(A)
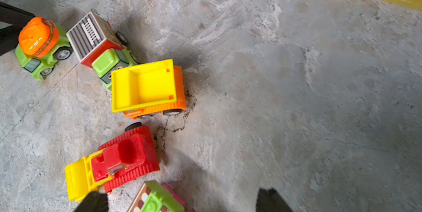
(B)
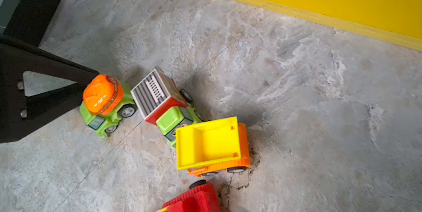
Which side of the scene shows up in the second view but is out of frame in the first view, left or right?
left
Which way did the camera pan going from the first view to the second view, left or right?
left
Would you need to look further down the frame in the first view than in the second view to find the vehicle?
no
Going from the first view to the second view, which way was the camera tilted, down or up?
up
